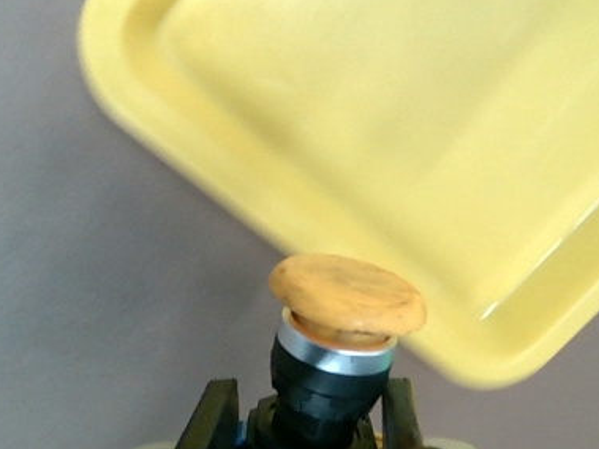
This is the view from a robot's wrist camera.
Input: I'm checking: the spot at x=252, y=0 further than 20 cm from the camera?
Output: yes
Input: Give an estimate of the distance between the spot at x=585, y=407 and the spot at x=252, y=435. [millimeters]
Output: The real-world distance between the spot at x=585, y=407 and the spot at x=252, y=435 is approximately 274 mm.
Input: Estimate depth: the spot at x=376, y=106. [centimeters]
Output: The spot at x=376, y=106 is at a depth of 27.2 cm.
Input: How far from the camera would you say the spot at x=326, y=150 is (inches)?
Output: From the viewpoint of this photo, the spot at x=326, y=150 is 10.9 in away.
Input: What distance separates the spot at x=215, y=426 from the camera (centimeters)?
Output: The distance between the lens and the spot at x=215, y=426 is 13.9 cm.
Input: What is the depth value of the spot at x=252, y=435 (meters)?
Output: Seen from the camera, the spot at x=252, y=435 lies at a depth of 0.156 m.
